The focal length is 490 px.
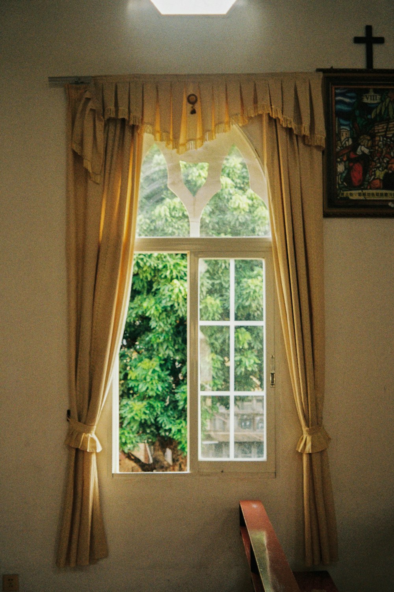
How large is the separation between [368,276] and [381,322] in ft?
0.98

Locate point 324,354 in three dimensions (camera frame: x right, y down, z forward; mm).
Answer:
(770, 353, 2986)

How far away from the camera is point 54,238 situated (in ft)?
10.1

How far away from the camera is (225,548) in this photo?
299cm

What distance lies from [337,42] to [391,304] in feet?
5.50

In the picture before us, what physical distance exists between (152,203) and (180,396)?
5.06 feet

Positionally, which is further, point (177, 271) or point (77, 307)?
point (177, 271)

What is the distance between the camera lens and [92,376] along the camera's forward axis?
2.98m

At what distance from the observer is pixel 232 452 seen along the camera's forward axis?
3.08 meters

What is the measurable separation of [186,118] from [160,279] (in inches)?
54.3

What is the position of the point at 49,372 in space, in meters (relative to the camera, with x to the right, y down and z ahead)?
(-0.91, 0.47, 3.04)

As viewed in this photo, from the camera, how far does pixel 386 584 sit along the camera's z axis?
9.83 feet

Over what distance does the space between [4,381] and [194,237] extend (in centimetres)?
147

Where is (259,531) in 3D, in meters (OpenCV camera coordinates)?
(0.32, 1.21, 2.54)

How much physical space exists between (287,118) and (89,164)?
122cm

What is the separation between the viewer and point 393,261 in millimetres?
3123

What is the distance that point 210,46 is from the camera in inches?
121

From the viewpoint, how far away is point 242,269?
3.14 m

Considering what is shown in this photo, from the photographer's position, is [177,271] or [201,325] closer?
[201,325]

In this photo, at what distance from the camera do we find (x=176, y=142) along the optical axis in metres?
3.00

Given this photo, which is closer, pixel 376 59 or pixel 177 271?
pixel 376 59
